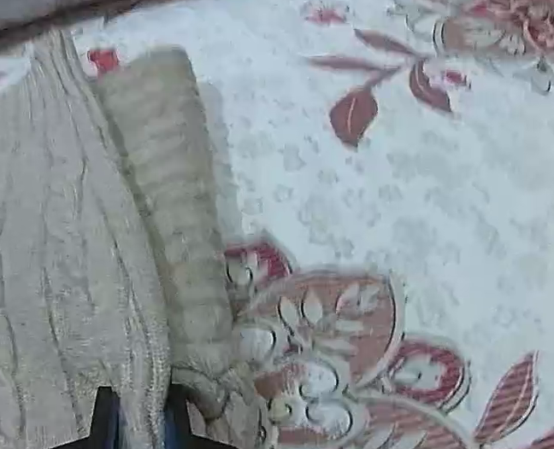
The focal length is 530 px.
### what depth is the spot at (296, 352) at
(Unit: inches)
5.8

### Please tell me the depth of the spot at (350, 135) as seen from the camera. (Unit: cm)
20.7

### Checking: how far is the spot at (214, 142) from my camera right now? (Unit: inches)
8.3

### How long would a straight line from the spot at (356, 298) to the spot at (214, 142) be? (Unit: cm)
8.9

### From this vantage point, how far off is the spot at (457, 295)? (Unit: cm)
15.9

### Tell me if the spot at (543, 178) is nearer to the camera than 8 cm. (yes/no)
no

